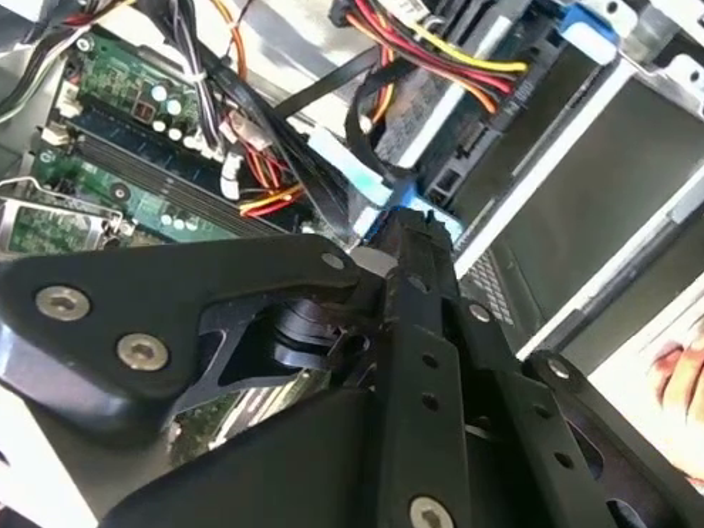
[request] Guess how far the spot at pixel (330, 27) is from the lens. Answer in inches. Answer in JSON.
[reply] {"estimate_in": 12.3}
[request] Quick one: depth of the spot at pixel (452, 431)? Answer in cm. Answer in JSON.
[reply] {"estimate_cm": 7.6}
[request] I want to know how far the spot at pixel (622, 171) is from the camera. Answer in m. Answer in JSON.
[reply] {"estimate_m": 0.242}
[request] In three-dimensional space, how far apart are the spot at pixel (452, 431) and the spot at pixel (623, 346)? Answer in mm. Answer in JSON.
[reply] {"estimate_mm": 157}
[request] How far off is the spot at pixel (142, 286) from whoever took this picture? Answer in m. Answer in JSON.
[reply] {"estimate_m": 0.082}
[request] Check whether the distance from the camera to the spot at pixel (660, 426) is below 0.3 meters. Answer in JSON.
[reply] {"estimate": false}
